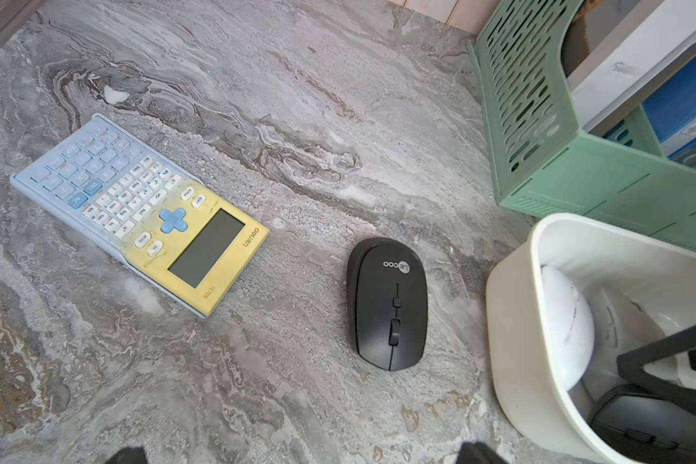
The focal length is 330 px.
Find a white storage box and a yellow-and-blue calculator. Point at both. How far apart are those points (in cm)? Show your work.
White storage box: pixel (684, 285), depth ≈ 28.2 cm
Yellow-and-blue calculator: pixel (106, 183), depth ≈ 23.3 cm
Offset across the image ≈ 47.1 cm
Depth offset = 28.2 - 23.3 = 4.9 cm
Straight-line distance = √(offset across the image² + depth offset²) = √(47.1² + 4.9²) = 47.4 cm
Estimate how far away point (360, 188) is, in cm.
30.3
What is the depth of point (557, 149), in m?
0.275
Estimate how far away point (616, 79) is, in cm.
26.2
